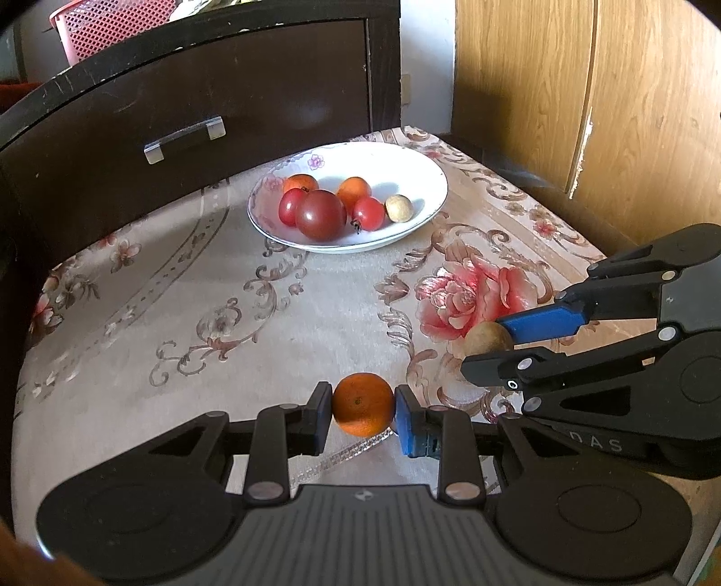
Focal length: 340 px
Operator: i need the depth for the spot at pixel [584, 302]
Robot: 0.139 meters.
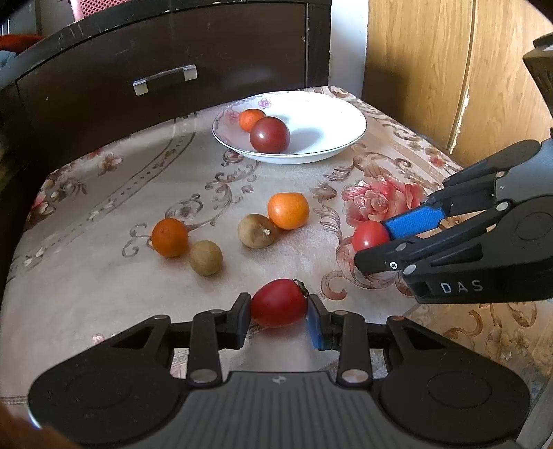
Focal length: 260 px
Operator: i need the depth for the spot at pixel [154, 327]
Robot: 0.085 meters.
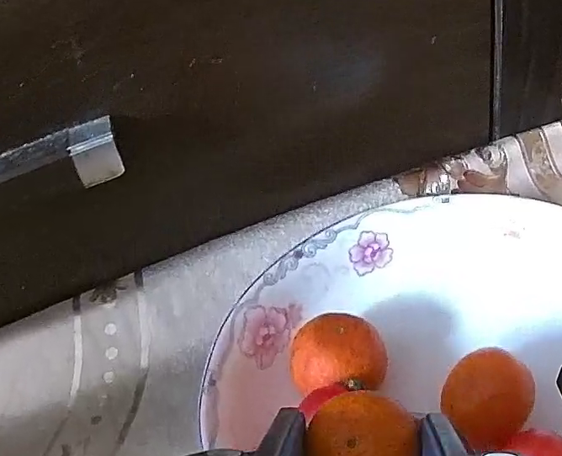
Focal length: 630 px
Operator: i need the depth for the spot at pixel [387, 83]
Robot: 0.281 meters.
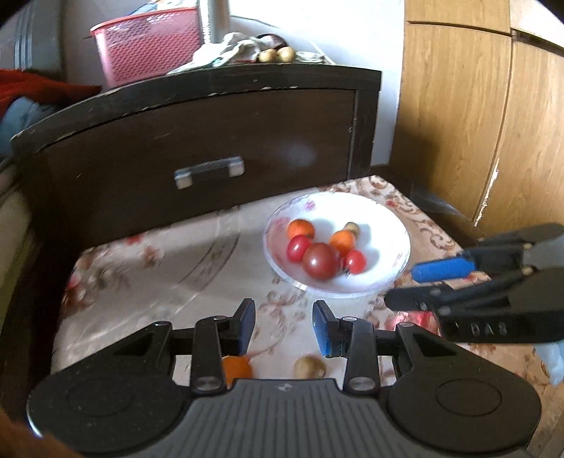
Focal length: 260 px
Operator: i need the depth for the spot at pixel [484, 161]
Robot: 0.557 meters.
